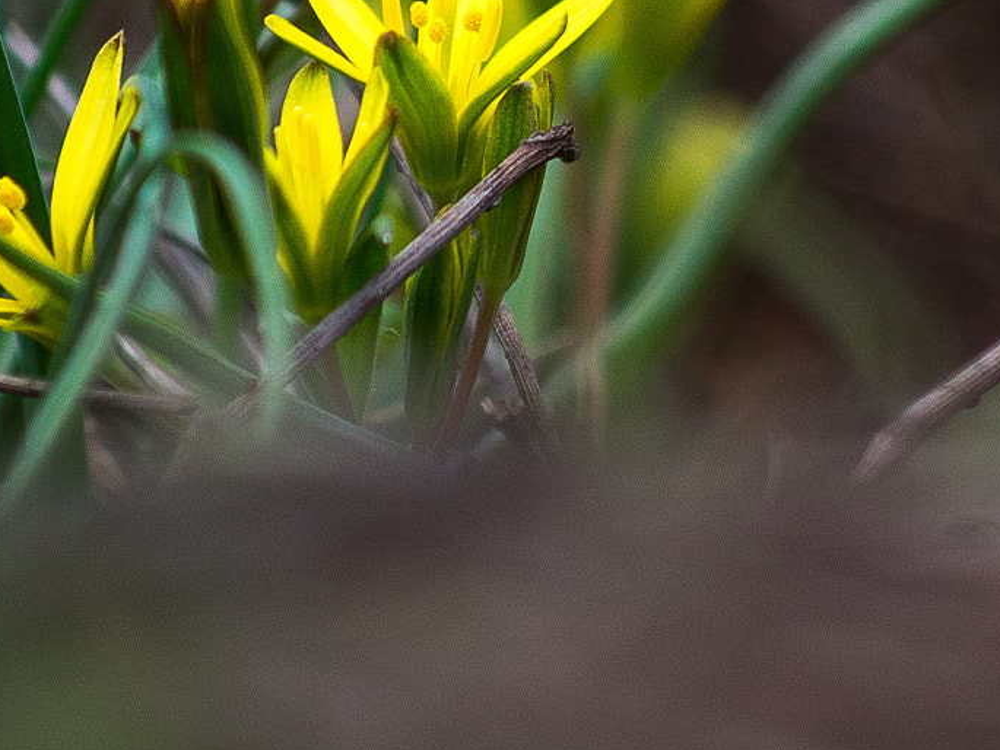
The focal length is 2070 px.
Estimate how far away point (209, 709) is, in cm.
10.0
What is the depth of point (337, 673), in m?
0.103
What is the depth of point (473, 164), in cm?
14.5
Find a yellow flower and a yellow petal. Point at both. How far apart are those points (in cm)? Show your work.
Yellow flower: at (440, 53), depth ≈ 14.2 cm
Yellow petal: at (86, 153), depth ≈ 13.8 cm
Difference in the image plane ≈ 2.4 cm
Depth difference = 14.2 - 13.8 = 0.4 cm
Total distance = sqrt(difference in the image plane^2 + depth difference^2) = sqrt(2.4^2 + 0.4^2) = 2.4 cm
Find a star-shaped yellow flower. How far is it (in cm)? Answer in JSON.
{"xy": [6, 216], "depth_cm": 13.8}
